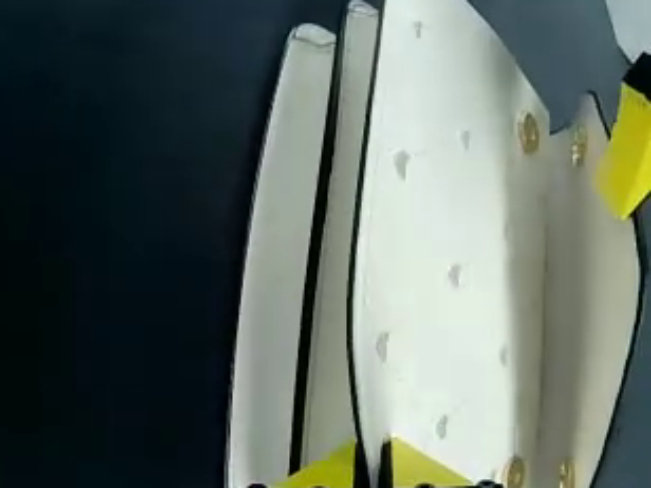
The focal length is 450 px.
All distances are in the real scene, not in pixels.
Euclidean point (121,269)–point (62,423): 0.049 metres
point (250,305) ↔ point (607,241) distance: 0.135 metres
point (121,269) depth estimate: 0.122 metres
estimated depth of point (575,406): 0.155 metres
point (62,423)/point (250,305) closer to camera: point (62,423)
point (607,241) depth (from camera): 0.149 metres
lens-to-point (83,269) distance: 0.116 metres
